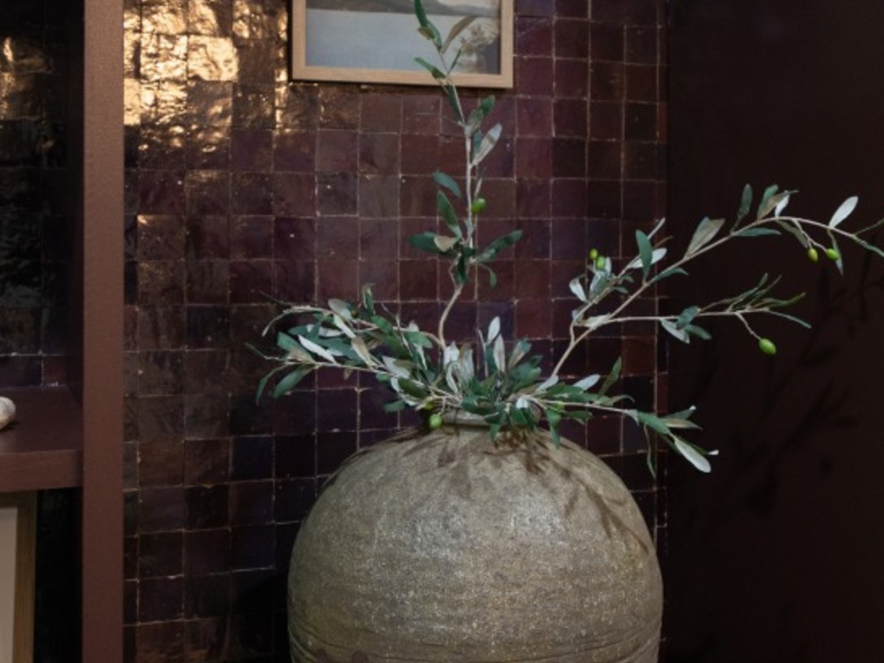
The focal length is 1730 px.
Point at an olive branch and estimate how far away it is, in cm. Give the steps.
Position in the image: (596, 296)
Endpoints: (265, 335), (882, 252)
Size in the image = sqrt((882 - 265)^2 + (335 - 252)^2) = 623 px
True size: about 72.1 cm
Distance from the camera = focal length * true size / size in the image = 1730 * 72.1 / 623 = 200.2 cm
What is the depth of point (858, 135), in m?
2.114
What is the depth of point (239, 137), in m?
2.227
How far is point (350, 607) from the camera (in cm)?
184.1
